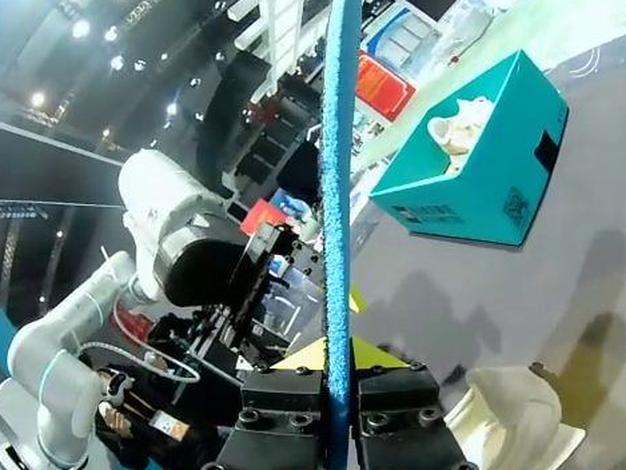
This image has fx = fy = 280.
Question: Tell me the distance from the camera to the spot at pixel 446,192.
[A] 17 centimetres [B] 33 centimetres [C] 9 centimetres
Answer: B

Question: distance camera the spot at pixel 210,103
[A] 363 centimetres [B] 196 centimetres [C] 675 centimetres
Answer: C

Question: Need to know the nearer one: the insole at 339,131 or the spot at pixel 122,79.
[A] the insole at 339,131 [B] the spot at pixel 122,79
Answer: A

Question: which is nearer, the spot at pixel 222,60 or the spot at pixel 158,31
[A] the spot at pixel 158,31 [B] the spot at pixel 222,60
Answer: A

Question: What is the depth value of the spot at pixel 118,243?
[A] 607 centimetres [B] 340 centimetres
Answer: A

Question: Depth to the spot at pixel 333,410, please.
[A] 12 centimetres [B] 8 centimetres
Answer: B

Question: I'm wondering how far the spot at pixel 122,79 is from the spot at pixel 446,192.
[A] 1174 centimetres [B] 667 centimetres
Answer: B

